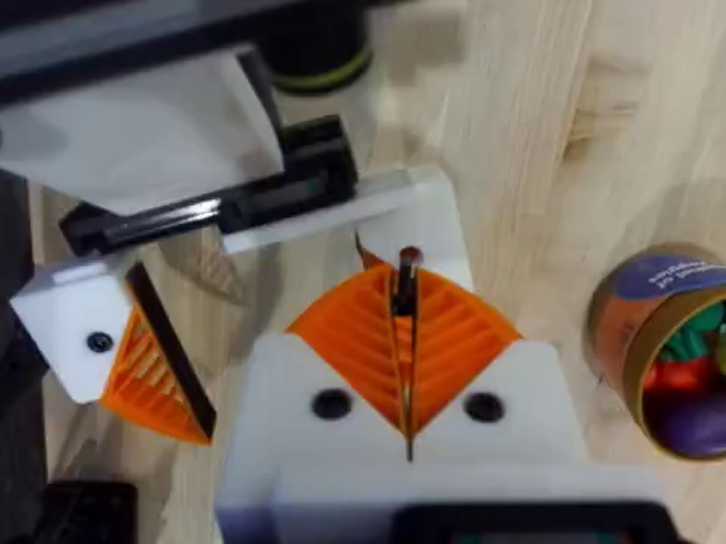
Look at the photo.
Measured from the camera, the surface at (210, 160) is 16.6 cm away.
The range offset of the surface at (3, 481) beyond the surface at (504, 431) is 126.9 cm.
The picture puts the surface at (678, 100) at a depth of 38.2 cm.
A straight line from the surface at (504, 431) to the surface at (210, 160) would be 11.1 cm long.
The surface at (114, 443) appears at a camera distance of 45.8 cm.
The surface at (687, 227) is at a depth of 42.2 cm.
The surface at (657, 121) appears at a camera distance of 38.7 cm.
